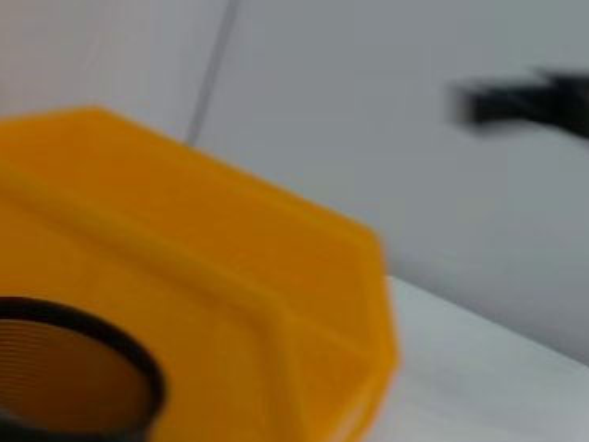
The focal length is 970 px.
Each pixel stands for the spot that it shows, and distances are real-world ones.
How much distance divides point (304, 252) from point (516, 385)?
10.15 inches

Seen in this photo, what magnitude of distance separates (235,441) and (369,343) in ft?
0.407

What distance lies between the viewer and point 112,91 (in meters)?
0.711

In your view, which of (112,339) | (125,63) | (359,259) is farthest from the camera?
(125,63)

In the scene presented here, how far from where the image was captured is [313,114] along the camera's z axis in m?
0.858

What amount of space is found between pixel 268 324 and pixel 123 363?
0.066 metres

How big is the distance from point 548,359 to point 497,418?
14.7cm

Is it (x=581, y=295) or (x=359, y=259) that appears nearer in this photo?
(x=359, y=259)

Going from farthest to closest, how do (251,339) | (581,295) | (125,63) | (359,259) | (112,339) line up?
(581,295) → (125,63) → (359,259) → (251,339) → (112,339)

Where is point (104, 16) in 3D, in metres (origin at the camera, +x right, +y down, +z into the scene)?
(-0.129, -0.140, 0.653)

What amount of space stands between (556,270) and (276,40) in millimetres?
307

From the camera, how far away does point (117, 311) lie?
421 mm

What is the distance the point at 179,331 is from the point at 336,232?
0.434 ft

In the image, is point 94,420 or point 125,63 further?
point 125,63

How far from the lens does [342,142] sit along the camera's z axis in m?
0.856

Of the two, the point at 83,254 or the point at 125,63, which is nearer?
the point at 83,254

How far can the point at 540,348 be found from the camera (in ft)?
2.595

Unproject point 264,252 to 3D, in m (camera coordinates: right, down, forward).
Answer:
(-0.017, 0.017, 0.531)

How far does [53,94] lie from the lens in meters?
0.630

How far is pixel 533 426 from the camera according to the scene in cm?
65.4

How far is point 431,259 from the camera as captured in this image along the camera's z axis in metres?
0.852

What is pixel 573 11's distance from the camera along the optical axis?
0.776m

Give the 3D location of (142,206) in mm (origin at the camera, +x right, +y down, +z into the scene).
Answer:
(-87, -8, 552)
